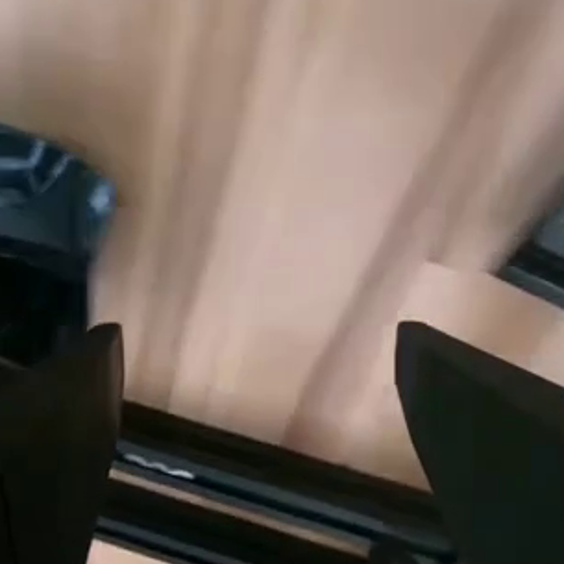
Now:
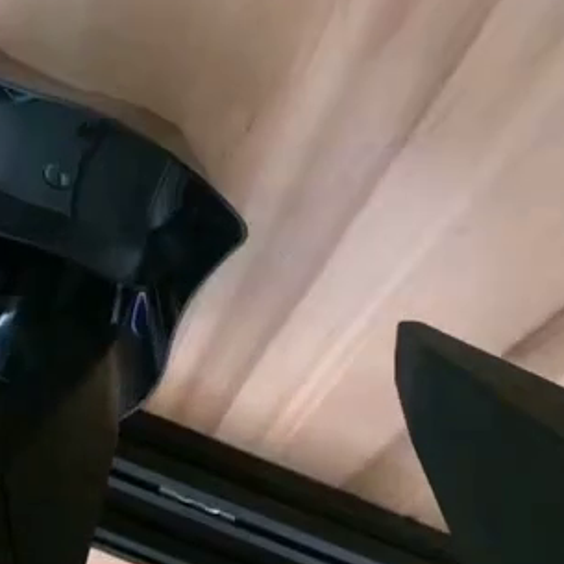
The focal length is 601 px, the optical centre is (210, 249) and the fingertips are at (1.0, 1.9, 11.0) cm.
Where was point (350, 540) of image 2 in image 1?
[313, 492]
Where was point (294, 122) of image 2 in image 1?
[160, 140]
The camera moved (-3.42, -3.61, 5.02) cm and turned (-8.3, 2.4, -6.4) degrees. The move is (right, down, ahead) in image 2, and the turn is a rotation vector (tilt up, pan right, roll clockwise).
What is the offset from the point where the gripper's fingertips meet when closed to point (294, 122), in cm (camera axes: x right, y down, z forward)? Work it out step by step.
In image 1: (160, 140)
Lens distortion: small
Without the rotation = (160, 140) rotated by (8.3, -2.4, 6.4) degrees = (150, 40)
Parallax in x = 150 − 294 = -144 px
Pixels from centre = 150 − 210 = -60 px
Depth = (focal length × move right − pixels from centre × move ahead) ÷ parallax = (601 × (-3.42) − (-60) × 5.02) ÷ (-144) = (-2055.42 − (-301.2)) ÷ (-144) = -1754.22 ÷ (-144) = 12.2 cm
Right of the camera = (x − centre x) × depth ÷ focal length = (294 − 210) × 12.2 ÷ 601 = 1.7 cm
Down from the camera = (y − centre y) × depth ÷ focal length = (122 − 249) × 12.2 ÷ 601 = -2.6 cm
Offset = (right, down, depth) − fingertips = (1.7, -2.6, 12.2) − (1.0, 1.9, 11.0) = (0.7, -4.5, 1.2) cm
If I closed now, would that point be between the fingertips? no
